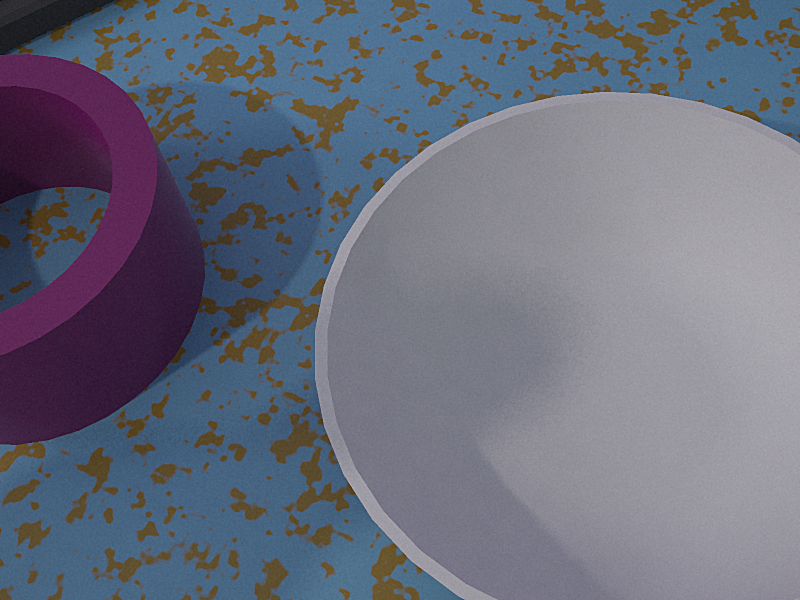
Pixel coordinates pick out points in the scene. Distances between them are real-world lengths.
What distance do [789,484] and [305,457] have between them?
0.122m

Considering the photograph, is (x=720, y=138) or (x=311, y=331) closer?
(x=720, y=138)

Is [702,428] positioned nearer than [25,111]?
Yes

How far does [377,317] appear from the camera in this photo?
0.883ft

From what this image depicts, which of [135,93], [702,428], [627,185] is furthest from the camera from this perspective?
[135,93]

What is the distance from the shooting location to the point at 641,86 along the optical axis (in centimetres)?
32.9

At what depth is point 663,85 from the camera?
32.9 cm

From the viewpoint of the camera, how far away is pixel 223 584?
0.264 metres

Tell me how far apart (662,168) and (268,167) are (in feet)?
0.399

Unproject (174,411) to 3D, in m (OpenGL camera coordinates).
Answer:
(-0.063, -0.031, -0.289)

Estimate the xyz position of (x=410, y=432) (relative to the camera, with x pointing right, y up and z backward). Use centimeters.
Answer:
(0.3, -3.3, -26.2)

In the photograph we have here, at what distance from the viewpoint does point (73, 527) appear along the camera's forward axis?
0.902 feet

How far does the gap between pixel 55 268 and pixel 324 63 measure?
0.361 ft

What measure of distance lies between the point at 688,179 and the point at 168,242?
0.141 meters

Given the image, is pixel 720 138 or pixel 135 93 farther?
pixel 135 93

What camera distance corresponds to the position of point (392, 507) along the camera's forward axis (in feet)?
0.767

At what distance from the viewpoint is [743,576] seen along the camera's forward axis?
0.760 feet

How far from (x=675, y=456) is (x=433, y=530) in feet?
0.226

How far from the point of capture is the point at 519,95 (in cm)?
33.2

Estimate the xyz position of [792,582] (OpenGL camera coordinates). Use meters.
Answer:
(0.083, -0.060, -0.220)

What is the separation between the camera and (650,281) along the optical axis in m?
0.289

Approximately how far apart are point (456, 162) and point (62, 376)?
0.116 m

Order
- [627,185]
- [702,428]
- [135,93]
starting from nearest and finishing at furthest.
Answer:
1. [702,428]
2. [627,185]
3. [135,93]
